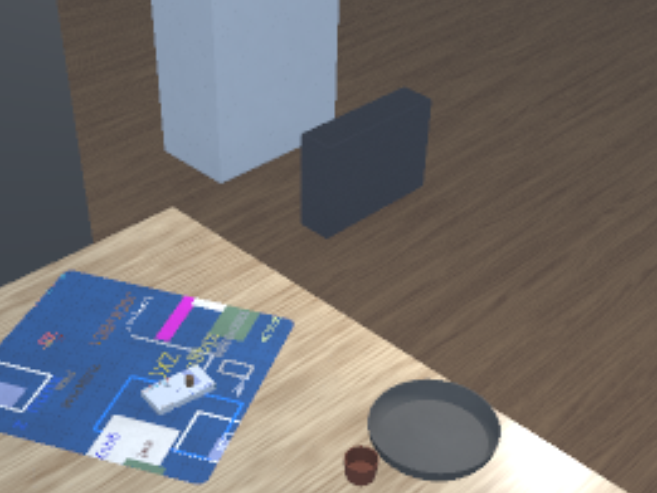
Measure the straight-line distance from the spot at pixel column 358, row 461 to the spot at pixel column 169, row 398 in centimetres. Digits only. 21
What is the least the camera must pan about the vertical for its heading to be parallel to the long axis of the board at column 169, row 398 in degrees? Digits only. 51
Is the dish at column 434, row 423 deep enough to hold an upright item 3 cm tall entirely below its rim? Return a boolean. False
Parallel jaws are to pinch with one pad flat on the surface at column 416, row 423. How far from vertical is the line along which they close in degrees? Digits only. 0
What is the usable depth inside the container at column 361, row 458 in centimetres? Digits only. 2
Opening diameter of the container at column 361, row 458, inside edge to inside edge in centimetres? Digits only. 3
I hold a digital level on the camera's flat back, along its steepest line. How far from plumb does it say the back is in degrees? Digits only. 35
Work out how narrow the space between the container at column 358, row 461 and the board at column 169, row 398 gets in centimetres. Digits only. 17
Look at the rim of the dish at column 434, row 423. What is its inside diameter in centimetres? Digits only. 13
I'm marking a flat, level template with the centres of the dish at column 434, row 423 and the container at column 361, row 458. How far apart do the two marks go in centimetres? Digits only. 9
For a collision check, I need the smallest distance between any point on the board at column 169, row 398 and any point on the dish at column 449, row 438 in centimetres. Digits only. 17
